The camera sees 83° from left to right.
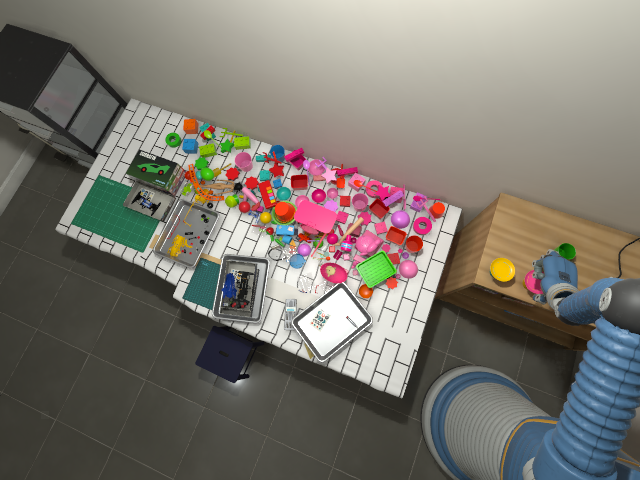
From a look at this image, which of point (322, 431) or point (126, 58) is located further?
point (322, 431)

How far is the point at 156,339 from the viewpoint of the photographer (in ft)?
7.302

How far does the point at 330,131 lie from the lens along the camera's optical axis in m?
1.604

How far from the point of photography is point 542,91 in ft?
3.213

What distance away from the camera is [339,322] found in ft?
5.530

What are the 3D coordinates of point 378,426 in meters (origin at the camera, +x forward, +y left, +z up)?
(2.027, -0.329, -1.050)

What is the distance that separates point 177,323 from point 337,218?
1.242m

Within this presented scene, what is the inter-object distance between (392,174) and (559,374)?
4.916ft

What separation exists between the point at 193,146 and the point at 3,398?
1946 mm

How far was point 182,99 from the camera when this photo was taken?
1870 mm

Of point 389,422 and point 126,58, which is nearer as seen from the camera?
point 126,58

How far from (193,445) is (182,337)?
61.0 centimetres

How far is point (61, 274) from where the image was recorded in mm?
2371

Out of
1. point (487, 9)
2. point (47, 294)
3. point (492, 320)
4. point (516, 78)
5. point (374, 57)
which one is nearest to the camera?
point (487, 9)

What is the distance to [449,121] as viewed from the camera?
48.77 inches

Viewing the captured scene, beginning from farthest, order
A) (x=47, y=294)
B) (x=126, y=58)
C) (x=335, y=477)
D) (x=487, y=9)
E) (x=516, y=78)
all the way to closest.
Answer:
(x=47, y=294)
(x=335, y=477)
(x=126, y=58)
(x=516, y=78)
(x=487, y=9)

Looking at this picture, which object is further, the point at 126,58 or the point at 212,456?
the point at 212,456

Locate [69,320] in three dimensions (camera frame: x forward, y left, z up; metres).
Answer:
(2.290, 1.594, -0.512)

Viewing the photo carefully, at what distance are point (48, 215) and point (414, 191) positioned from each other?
2.447m

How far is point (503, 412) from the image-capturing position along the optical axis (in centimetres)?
144.1

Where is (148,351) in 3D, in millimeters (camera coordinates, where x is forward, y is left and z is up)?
(2210, 1053, -685)

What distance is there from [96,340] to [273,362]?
112.8 centimetres

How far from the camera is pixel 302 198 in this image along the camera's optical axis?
1859 mm
